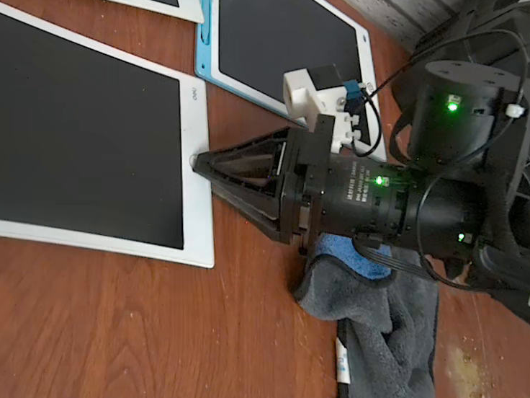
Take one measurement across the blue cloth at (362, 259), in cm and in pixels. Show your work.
Real size ≈ 7.4 cm
Edge pixels: (317, 241), (391, 272)
Apparent size = √((391 - 317)² + (272 - 241)²) = 80 px
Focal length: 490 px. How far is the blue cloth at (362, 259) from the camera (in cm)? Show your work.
Depth = focal length × real size / apparent size = 490 × 7.4 / 80 = 45.3 cm
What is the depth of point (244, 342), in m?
0.376
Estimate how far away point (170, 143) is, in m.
0.387
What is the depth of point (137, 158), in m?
0.363
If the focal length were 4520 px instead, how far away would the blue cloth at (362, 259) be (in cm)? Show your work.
Depth = focal length × real size / apparent size = 4520 × 7.4 / 80 = 418.1 cm
